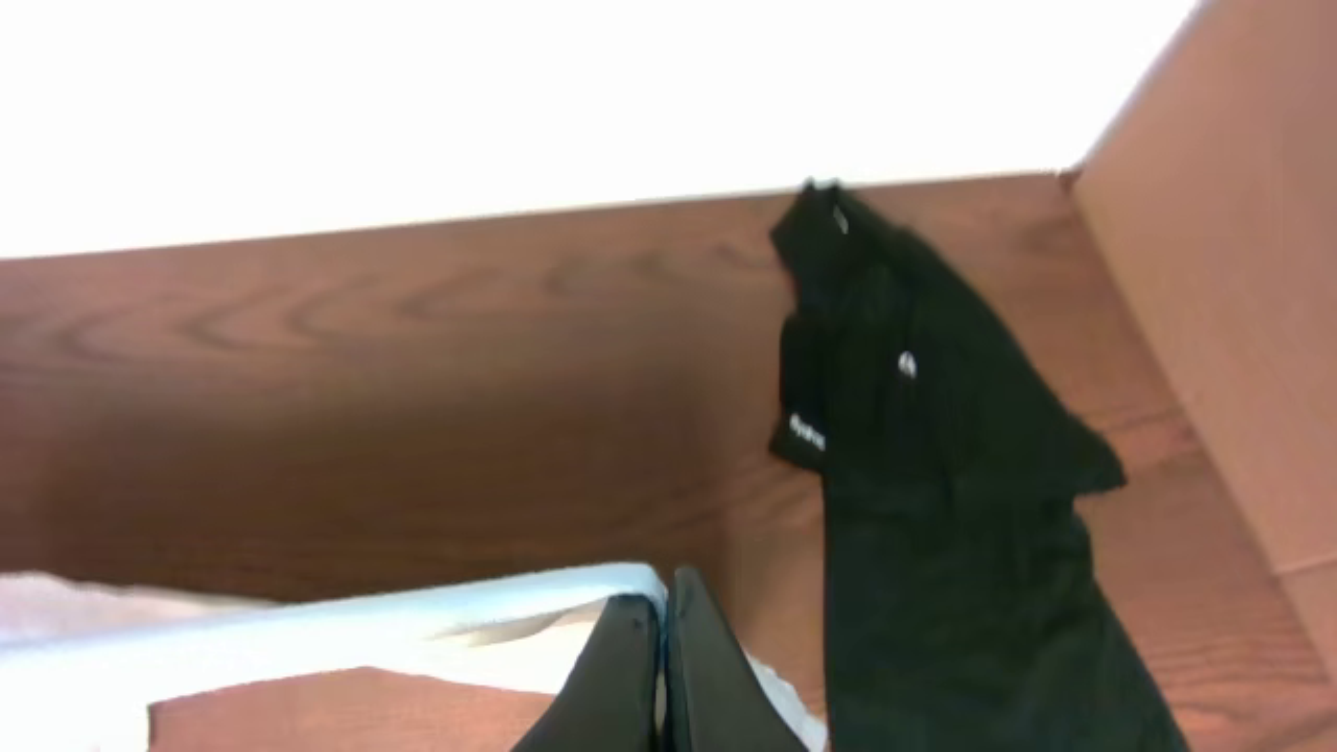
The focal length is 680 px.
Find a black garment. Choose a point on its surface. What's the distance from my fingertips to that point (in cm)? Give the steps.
Where the fingertips would meet: at (660, 621), depth ~ 9.5 cm
Black garment: at (982, 656), depth ~ 48.9 cm
Forward = object depth - fingertip depth = 48.9 - 9.5 = 39.4 cm
Right of the fingertips ~ 23.3 cm
Down from the fingertips ~ 17.2 cm
Distance = sqrt(forward**2 + right**2 + down**2) = sqrt(39.4**2 + 23.3**2 + 17.2**2) = 48.9 cm
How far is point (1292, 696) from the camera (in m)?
0.49
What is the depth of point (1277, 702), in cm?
48.8
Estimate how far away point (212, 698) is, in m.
0.48
